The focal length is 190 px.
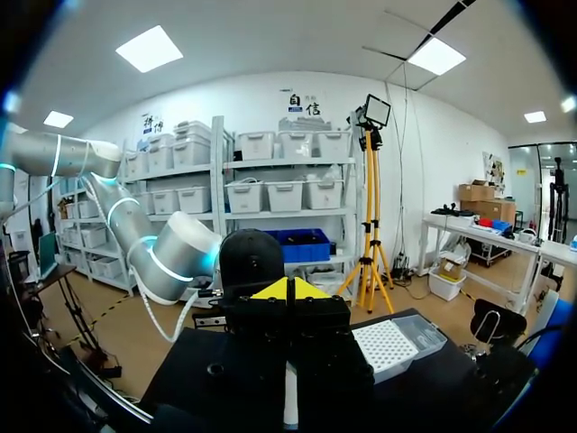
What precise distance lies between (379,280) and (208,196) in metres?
1.670

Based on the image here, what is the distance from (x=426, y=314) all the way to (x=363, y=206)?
3.987ft

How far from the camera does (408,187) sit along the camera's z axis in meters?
2.129

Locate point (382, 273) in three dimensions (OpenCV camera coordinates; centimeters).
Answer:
(115.6, 80.8, 214.5)

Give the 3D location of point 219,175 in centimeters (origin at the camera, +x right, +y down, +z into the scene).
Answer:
(-59.4, -28.7, 145.8)

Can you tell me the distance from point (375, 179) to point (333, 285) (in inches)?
41.19

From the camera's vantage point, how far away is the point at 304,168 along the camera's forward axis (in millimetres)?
1865

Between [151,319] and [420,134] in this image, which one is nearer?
[151,319]

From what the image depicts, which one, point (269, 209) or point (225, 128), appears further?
point (225, 128)

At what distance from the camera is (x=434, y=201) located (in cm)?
219.1

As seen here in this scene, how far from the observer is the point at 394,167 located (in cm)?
207.5

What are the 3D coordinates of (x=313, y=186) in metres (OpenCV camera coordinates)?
(0.161, -0.187, 1.450)

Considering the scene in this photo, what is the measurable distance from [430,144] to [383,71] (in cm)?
122.6

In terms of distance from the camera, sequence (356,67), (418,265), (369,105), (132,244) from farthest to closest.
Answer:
1. (418,265)
2. (356,67)
3. (369,105)
4. (132,244)

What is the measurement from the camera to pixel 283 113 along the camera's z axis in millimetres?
1950

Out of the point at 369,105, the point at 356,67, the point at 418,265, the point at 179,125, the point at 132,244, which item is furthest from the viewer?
the point at 418,265

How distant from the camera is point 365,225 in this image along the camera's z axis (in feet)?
4.624

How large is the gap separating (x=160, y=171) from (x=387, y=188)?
2465 mm

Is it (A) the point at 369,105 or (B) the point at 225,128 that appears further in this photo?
(B) the point at 225,128

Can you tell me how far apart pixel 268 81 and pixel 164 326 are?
9.236 ft

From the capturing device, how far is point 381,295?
5.752 feet

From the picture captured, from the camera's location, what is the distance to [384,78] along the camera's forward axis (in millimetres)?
1869

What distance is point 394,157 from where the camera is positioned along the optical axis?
2063mm
